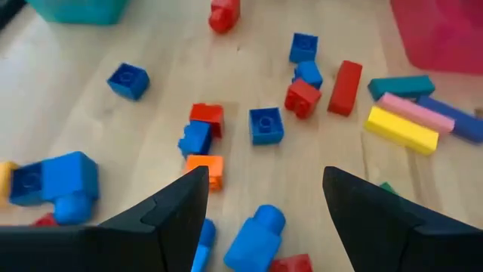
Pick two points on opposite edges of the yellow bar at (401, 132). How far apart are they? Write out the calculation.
Real size ~ 2.6 cm
Opposite edges: (397, 142), (407, 120)
Size in the image = sqrt((407 - 397)**2 + (142 - 120)**2) = 24 px
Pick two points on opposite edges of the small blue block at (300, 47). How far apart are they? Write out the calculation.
Real size ~ 3.2 cm
Opposite edges: (291, 46), (316, 51)
Size in the image = sqrt((316 - 291)**2 + (51 - 46)**2) = 25 px
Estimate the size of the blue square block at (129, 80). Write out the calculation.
Real size ~ 3.8 cm
Opposite edges: (115, 71), (144, 90)
Size in the image = sqrt((144 - 115)**2 + (90 - 71)**2) = 35 px
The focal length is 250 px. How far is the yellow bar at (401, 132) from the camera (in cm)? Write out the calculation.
Depth = focal length * real size / size in the image = 250 * 2.6 / 24 = 27.1 cm
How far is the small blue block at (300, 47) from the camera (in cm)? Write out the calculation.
Depth = focal length * real size / size in the image = 250 * 3.2 / 25 = 32.0 cm
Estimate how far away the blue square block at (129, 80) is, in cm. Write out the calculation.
Depth = focal length * real size / size in the image = 250 * 3.8 / 35 = 27.1 cm
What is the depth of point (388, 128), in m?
0.261
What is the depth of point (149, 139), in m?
0.263
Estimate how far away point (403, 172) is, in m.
0.251
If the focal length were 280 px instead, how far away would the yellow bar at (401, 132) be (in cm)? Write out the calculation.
Depth = focal length * real size / size in the image = 280 * 2.6 / 24 = 30.3 cm
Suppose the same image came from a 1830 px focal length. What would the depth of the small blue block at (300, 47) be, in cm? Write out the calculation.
Depth = focal length * real size / size in the image = 1830 * 3.2 / 25 = 234.2 cm
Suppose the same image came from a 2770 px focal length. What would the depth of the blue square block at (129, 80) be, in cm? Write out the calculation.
Depth = focal length * real size / size in the image = 2770 * 3.8 / 35 = 300.7 cm
